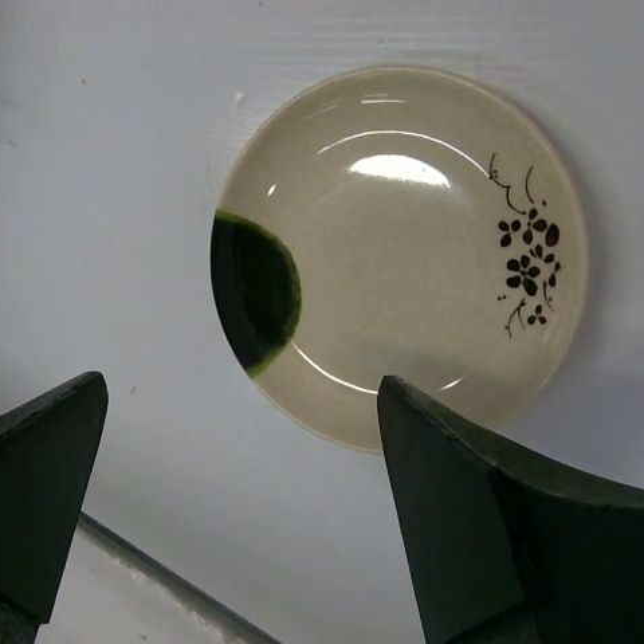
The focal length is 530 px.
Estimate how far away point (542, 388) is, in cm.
18.5
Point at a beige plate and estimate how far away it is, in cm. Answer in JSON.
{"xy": [399, 231], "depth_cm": 21.3}
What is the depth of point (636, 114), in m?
0.17
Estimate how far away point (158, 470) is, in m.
0.32
